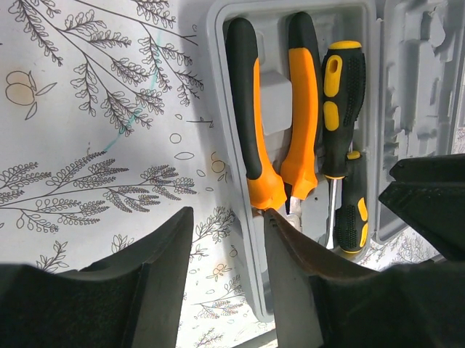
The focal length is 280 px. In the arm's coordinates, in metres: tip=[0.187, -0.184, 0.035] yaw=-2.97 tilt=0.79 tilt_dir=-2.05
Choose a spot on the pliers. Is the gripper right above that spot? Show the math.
Pliers: pixel (269, 192)
Going straight down, the gripper lands at: (204, 197)
Gap right in the picture ≈ 0.028 m
Gap up in the picture ≈ 0.005 m
Picture right, in the arm's axes = (cos(yaw), sin(yaw)) = (cos(-2.97), sin(-2.97)) = (-0.985, -0.171)
Picture up, in the arm's axes = (-sin(yaw), cos(yaw)) = (0.171, -0.985)
Move = gap right * picture right + gap up * picture up = 0.028 * (-0.985, -0.171) + 0.005 * (0.171, -0.985) = (-0.027, -0.010) m
Goal = tip + move = (0.187, -0.184) + (-0.027, -0.010) = (0.160, -0.194) m
Length of the move = sqrt((-0.027)^2 + (-0.010)^2) = 0.029 m
Lined up (within 0.02 m)? 0.029 >= 0.02, so no
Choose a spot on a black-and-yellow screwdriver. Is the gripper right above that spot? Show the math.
Black-and-yellow screwdriver: pixel (344, 70)
Going straight down, the gripper lands at: (204, 197)
Gap right in the picture ≈ 0.072 m
Gap up in the picture ≈ 0.074 m
Picture right, in the arm's axes = (cos(yaw), sin(yaw)) = (cos(-2.97), sin(-2.97)) = (-0.985, -0.171)
Picture up, in the arm's axes = (-sin(yaw), cos(yaw)) = (0.171, -0.985)
Move = gap right * picture right + gap up * picture up = 0.072 * (-0.985, -0.171) + 0.074 * (0.171, -0.985) = (-0.058, -0.085) m
Goal = tip + move = (0.187, -0.184) + (-0.058, -0.085) = (0.129, -0.269) m
Length of the move = sqrt((-0.058)^2 + (-0.085)^2) = 0.103 m
Lined up (within 0.02 m)? 0.103 >= 0.02, so no
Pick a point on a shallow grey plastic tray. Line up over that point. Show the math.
Shallow grey plastic tray: pixel (396, 109)
Going straight down, the gripper lands at: (204, 197)
Gap right in the picture ≈ 0.171 m
Gap up in the picture ≈ 0.051 m
Picture right, in the arm's axes = (cos(yaw), sin(yaw)) = (cos(-2.97), sin(-2.97)) = (-0.985, -0.171)
Picture up, in the arm's axes = (-sin(yaw), cos(yaw)) = (0.171, -0.985)
Move = gap right * picture right + gap up * picture up = 0.171 * (-0.985, -0.171) + 0.051 * (0.171, -0.985) = (-0.160, -0.079) m
Goal = tip + move = (0.187, -0.184) + (-0.160, -0.079) = (0.027, -0.263) m
Length of the move = sqrt((-0.160)^2 + (-0.079)^2) = 0.178 m
Lined up before moving (within 0.02 m)? 0.178 >= 0.02, so no
